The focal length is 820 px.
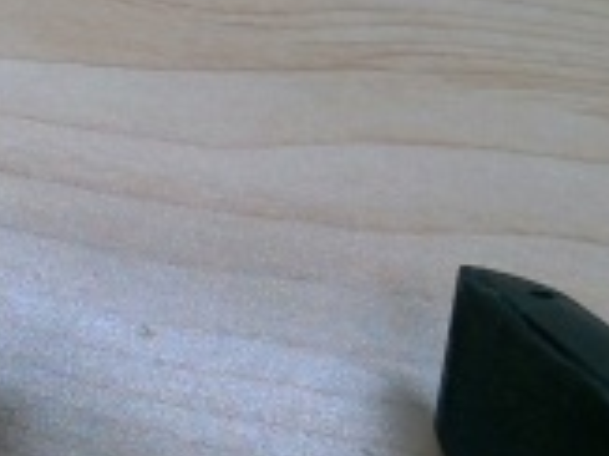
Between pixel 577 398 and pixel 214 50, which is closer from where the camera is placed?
pixel 577 398

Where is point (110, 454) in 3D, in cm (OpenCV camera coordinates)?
(-2.4, 2.9, 9.9)

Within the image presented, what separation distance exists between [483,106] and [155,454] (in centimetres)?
8.0

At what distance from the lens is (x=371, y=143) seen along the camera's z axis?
0.14m

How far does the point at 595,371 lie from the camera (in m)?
0.07

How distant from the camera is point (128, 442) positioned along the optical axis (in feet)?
0.33

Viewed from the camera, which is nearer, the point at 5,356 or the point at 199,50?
the point at 5,356

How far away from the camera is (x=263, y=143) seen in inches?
5.18

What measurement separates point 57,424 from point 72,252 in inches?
1.04

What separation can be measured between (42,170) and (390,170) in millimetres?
54

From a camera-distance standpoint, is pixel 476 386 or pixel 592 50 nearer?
pixel 476 386

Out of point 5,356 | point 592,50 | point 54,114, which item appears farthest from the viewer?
point 592,50

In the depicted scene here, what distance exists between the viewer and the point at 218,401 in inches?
4.16

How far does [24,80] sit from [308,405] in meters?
0.07

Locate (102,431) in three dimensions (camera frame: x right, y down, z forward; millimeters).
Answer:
(-26, 26, 100)

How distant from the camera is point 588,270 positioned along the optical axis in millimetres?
128

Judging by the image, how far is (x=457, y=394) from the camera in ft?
0.31

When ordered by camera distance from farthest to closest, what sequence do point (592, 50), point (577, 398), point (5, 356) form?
point (592, 50), point (5, 356), point (577, 398)

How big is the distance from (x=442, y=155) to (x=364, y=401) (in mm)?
45

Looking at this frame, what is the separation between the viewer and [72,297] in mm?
110

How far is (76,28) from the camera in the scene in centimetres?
14.0

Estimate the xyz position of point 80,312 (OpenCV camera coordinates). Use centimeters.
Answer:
(-3.1, 1.2, 10.9)

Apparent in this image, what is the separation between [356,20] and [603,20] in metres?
0.04
